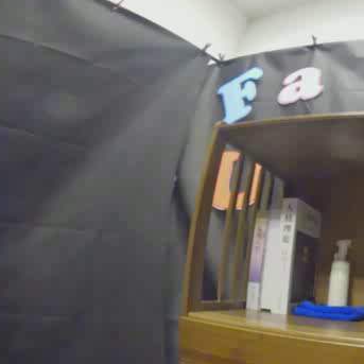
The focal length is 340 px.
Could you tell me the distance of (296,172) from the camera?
796 mm

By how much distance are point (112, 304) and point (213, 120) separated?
1082 millimetres

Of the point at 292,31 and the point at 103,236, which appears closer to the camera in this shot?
the point at 103,236

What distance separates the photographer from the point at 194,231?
0.60 metres

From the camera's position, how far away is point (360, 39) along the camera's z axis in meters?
1.47

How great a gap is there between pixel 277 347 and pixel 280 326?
0.189ft

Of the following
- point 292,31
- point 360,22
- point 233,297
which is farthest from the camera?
point 292,31

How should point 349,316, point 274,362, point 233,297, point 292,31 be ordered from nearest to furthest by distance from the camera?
point 274,362, point 349,316, point 233,297, point 292,31

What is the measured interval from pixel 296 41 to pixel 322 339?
192.4 cm

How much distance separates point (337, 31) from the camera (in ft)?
5.48

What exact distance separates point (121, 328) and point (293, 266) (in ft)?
3.15

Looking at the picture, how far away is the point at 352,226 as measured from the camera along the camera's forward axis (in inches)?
28.85

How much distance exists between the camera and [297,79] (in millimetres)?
1579

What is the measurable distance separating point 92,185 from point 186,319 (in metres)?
0.99

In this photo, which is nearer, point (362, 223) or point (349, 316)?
point (349, 316)

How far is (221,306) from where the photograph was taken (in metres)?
0.64

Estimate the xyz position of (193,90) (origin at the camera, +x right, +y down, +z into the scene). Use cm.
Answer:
(0.9, -57.3, 188.0)

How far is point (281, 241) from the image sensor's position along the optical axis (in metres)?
0.69

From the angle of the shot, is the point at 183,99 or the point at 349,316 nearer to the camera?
the point at 349,316

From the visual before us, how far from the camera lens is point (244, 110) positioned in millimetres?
1707

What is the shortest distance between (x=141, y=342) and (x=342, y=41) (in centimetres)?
189.6

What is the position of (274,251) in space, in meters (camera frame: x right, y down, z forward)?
(0.196, 0.168, 0.692)

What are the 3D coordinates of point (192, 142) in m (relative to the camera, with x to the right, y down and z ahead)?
(0.040, -0.212, 1.674)
